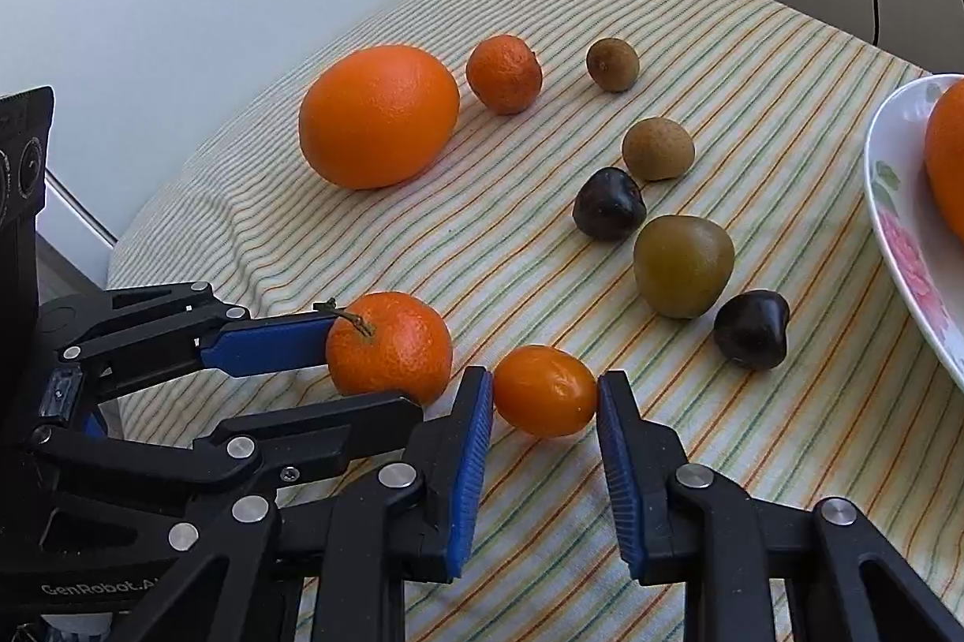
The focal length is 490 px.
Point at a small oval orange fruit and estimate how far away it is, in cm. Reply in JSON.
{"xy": [546, 390], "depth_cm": 11.0}
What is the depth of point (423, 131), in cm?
20.0
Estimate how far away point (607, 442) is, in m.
0.099
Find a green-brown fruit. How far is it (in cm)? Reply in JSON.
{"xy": [684, 266], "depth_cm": 13.7}
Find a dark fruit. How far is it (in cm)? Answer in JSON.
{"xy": [609, 205], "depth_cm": 16.4}
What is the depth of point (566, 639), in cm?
9.9
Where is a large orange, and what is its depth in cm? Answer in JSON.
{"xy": [379, 116], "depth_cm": 18.4}
